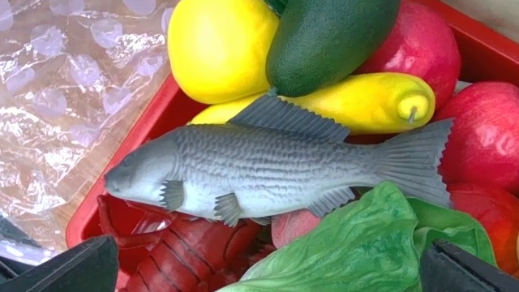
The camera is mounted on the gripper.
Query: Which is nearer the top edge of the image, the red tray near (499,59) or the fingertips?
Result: the red tray near (499,59)
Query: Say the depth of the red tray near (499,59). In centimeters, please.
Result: 36.1
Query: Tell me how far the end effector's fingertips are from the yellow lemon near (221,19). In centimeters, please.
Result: 20.2
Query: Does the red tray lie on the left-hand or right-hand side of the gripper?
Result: right
